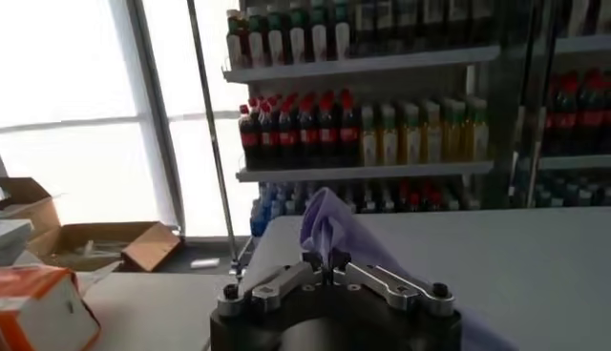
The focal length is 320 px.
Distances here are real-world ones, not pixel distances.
the point at 275,226 to the point at 242,134 straight line	24.5 inches
the point at 94,94 to the point at 100,188 straight line	23.7 inches
the point at 347,81 to the point at 570,107 straight line	30.2 inches
range to the point at 570,107	38.4 inches
less depth (the point at 430,116 vs the point at 94,94)	the point at 430,116
depth reading for the point at 100,188	80.9 inches
farther from lens, the point at 347,81 or the point at 275,226	the point at 347,81
the point at 242,134 depth	44.2 inches
